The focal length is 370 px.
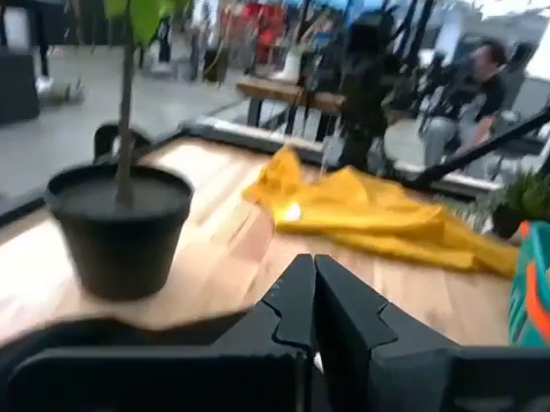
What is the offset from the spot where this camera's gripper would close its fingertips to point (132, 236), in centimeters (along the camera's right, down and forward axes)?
(-12.4, 0.4, 18.2)

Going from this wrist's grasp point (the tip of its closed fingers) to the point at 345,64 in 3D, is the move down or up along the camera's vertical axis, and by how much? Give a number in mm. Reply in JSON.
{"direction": "up", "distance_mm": 223}

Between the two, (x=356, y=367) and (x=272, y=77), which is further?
(x=272, y=77)

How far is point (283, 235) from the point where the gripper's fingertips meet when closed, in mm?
388

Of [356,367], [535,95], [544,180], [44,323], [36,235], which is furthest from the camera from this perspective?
[535,95]

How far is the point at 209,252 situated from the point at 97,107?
412.0cm

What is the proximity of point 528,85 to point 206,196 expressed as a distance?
393.1 cm

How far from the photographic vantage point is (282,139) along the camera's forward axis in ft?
2.883

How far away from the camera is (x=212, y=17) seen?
4.694 m

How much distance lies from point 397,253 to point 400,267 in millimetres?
20

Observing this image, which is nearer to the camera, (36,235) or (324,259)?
(324,259)

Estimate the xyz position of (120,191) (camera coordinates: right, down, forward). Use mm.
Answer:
(-135, -12, 329)

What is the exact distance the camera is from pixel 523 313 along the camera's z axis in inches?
12.55

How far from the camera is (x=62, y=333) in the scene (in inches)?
10.08

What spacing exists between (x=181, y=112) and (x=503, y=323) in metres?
3.854

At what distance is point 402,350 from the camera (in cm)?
5.6

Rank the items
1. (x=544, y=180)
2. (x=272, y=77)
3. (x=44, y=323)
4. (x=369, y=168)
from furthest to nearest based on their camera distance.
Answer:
(x=272, y=77)
(x=369, y=168)
(x=544, y=180)
(x=44, y=323)

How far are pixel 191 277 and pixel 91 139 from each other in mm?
3120

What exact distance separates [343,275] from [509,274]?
1.625 feet

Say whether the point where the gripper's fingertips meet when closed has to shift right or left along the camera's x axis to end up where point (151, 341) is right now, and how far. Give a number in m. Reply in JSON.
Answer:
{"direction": "left", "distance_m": 0.107}

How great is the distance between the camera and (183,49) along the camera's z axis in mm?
5050

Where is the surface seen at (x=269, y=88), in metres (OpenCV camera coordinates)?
(-0.024, -0.569, 1.805)

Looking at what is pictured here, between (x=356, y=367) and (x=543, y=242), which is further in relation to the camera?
(x=543, y=242)

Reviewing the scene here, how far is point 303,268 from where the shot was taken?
0.308 feet

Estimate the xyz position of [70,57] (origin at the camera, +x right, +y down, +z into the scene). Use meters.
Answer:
(-2.562, -1.860, 4.703)

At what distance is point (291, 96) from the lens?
1787 mm

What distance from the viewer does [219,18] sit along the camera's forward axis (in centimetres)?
465.5
